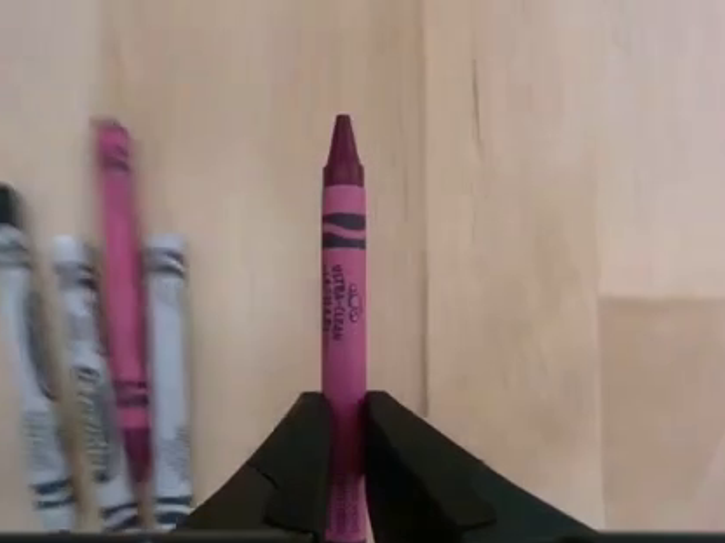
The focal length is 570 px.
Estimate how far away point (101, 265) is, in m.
0.15
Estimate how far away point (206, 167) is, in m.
0.15
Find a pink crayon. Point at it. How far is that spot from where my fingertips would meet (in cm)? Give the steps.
Where the fingertips would meet: pixel (352, 412), depth ≈ 10.9 cm
Pink crayon: pixel (114, 140), depth ≈ 14.6 cm
Ahead = object depth − fingertip depth = 14.6 − 10.9 = 3.7 cm
Right of the fingertips ≈ -5.8 cm
Down from the fingertips ≈ -6.4 cm
Straight-line distance = √(ahead² + right² + down²) = √(3.7² + (-5.8)² + (-6.4)²) = 9.4 cm
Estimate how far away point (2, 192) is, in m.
0.14
